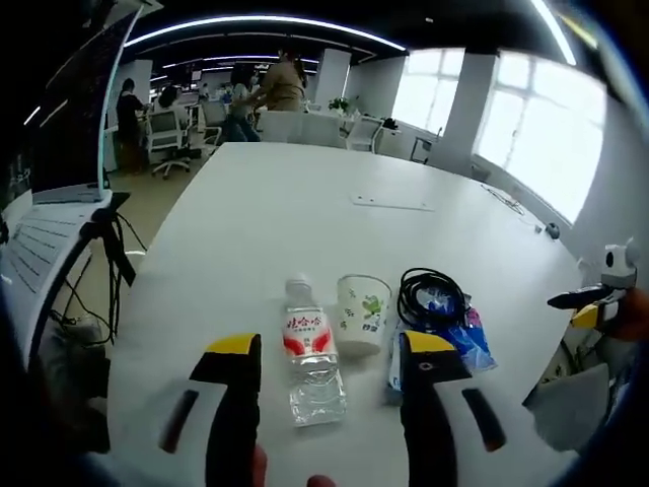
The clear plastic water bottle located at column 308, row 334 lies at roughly 18.4 cm from the camera.
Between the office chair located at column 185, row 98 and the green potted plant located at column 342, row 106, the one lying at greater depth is the green potted plant.
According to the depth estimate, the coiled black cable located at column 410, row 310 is 27.3 cm from the camera.
